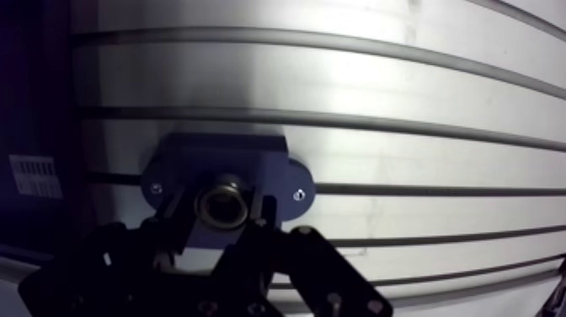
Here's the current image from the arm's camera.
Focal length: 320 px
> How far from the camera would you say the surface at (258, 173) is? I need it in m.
0.188 metres
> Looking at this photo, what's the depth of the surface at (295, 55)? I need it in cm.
18.3 centimetres
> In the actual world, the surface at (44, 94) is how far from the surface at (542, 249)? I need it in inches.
20.3 inches
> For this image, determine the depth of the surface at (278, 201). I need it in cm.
19.8 centimetres
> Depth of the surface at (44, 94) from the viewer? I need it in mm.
173 millimetres
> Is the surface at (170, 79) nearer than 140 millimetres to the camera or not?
No
